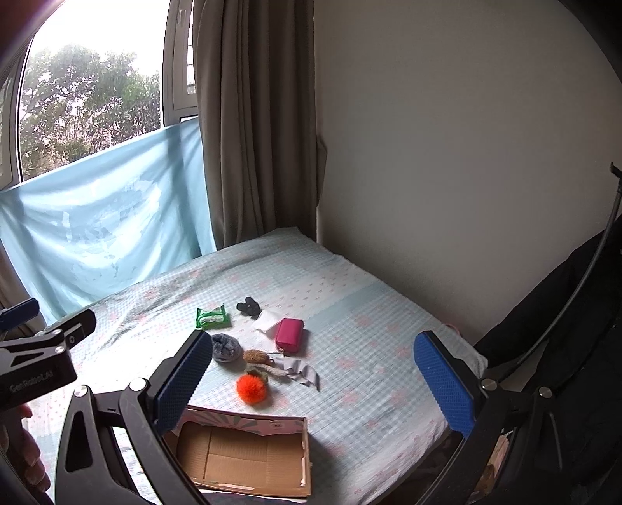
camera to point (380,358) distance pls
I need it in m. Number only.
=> 0.597
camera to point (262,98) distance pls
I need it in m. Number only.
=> 0.825
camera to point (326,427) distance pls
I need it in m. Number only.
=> 0.442
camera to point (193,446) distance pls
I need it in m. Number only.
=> 0.367
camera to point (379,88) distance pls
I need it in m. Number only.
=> 0.678
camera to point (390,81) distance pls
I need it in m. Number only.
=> 0.626
